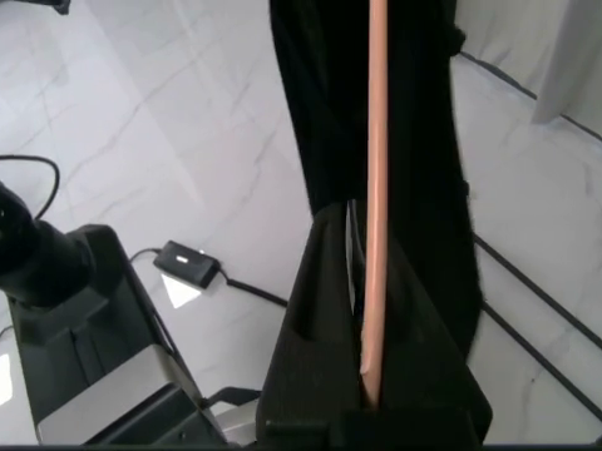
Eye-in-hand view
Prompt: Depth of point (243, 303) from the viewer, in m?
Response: approximately 1.243 m

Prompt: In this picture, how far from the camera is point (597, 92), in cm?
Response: approximately 128.5 cm

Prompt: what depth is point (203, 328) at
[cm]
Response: approximately 122.3 cm

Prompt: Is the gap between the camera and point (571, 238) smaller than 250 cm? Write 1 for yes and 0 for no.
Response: 1

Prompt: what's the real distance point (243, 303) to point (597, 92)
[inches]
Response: approximately 52.2 in

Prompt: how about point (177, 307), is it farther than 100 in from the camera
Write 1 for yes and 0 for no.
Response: 0

